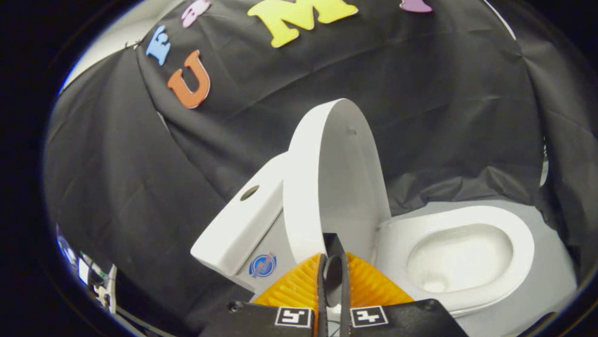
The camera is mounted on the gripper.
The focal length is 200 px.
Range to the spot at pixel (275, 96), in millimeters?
868 mm
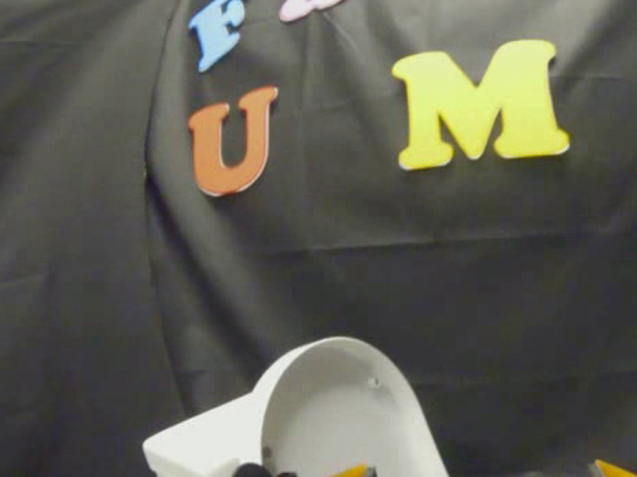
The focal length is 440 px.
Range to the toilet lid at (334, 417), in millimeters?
530 mm
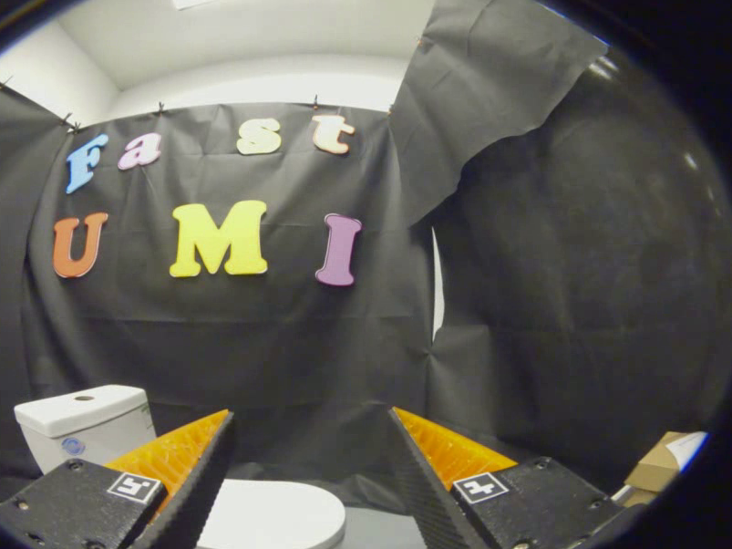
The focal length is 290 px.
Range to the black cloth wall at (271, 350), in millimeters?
1066 mm
